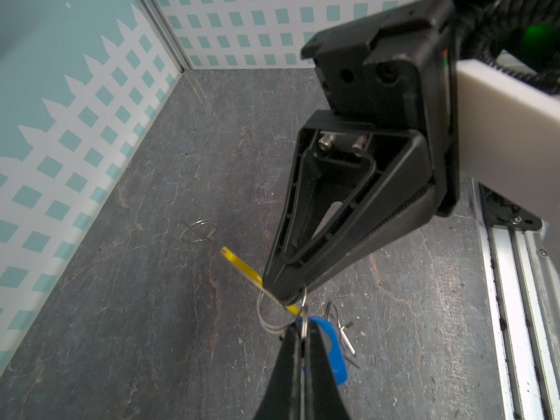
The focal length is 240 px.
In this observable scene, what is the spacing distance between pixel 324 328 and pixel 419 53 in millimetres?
104

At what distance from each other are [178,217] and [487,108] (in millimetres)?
480

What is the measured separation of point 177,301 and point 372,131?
404 mm

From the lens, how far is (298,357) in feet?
0.249

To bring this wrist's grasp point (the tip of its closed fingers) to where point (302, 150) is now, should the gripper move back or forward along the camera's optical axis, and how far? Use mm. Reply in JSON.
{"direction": "forward", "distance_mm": 26}

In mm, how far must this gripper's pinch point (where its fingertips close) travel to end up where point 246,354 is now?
291

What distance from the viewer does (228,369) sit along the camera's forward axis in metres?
0.341

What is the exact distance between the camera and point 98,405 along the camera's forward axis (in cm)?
36.5

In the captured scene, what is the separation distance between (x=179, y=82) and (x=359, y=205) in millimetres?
738

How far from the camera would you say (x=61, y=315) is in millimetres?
441

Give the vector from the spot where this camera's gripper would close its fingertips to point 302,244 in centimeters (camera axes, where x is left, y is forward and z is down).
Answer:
(-0.3, 2.1, -3.3)

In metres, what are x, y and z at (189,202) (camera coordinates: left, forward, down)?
(0.175, 0.483, -0.015)

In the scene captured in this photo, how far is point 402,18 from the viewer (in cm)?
7.3

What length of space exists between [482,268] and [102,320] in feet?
1.943

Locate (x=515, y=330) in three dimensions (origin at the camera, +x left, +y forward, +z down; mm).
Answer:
(-301, 276, 144)

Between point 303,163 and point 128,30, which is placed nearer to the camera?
point 303,163

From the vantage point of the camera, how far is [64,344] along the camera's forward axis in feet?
1.370

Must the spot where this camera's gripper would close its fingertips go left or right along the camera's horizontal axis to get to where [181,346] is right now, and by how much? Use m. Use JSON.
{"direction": "left", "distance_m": 0.152}

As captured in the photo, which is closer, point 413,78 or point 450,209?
point 413,78

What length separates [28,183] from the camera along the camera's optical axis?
1.494 feet

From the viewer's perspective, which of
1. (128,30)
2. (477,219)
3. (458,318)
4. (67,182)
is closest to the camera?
(458,318)

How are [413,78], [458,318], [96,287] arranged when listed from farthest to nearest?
[96,287] > [458,318] > [413,78]

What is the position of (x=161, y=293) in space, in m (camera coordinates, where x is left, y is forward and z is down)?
(0.193, 0.415, 0.129)

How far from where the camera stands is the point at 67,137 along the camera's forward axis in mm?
498

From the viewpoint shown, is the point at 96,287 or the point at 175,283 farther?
the point at 96,287

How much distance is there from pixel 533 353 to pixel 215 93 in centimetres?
74.5

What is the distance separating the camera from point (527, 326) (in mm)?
280
